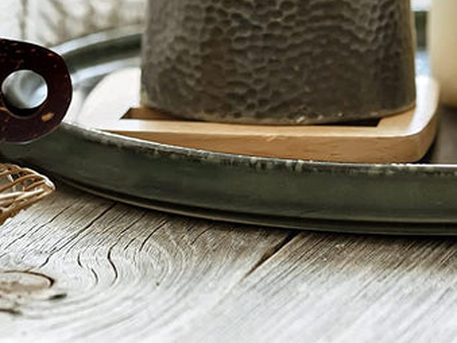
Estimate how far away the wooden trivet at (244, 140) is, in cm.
137.1
